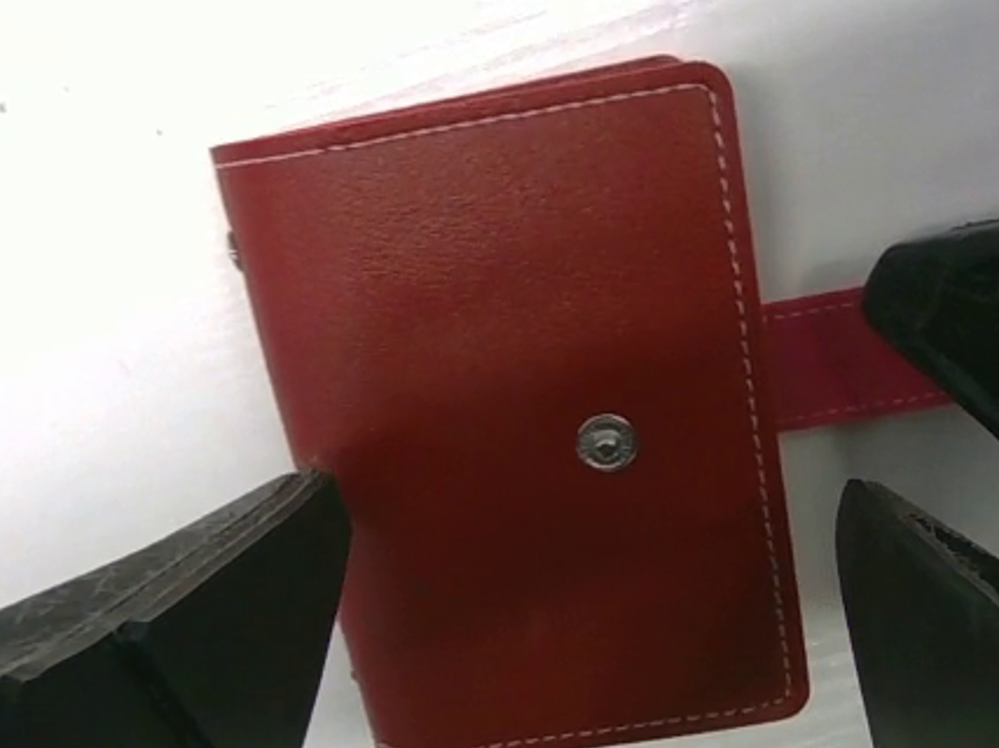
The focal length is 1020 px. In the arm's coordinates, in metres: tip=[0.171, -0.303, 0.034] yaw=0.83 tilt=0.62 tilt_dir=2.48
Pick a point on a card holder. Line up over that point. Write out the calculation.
Card holder: at (511, 396)
Going straight down, the gripper lands at: (588, 485)
Offset right in the picture ≈ -0.011 m
Offset up in the picture ≈ 0.014 m
Picture right, in the arm's axes = (cos(yaw), sin(yaw)) = (cos(0.83), sin(0.83)) = (0.675, 0.738)
Picture up, in the arm's axes = (-sin(yaw), cos(yaw)) = (-0.738, 0.675)
Move = offset right × picture right + offset up × picture up = -0.011 × (0.675, 0.738) + 0.014 × (-0.738, 0.675) = (-0.018, 0.001) m
New position = tip + move = (0.171, -0.303) + (-0.018, 0.001) = (0.153, -0.302) m
Distance to move = √((-0.018)² + 0.001²) = 0.018 m
Lined up before the move (within 0.02 m)? 0.018 < 0.02, so yes
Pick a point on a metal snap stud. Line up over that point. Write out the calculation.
Metal snap stud: at (609, 440)
Going straight down, the gripper lands at: (588, 485)
Offset right in the picture ≈ 0.003 m
Offset up in the picture ≈ 0.007 m
Picture right, in the arm's axes = (cos(yaw), sin(yaw)) = (cos(0.83), sin(0.83)) = (0.675, 0.738)
Picture up, in the arm's axes = (-sin(yaw), cos(yaw)) = (-0.738, 0.675)
Move = offset right × picture right + offset up × picture up = 0.003 × (0.675, 0.738) + 0.007 × (-0.738, 0.675) = (-0.003, 0.007) m
New position = tip + move = (0.171, -0.303) + (-0.003, 0.007) = (0.168, -0.296) m
Distance to move = √((-0.003)² + 0.007²) = 0.008 m
Lined up before the move (within 0.02 m)? 0.008 < 0.02, so yes
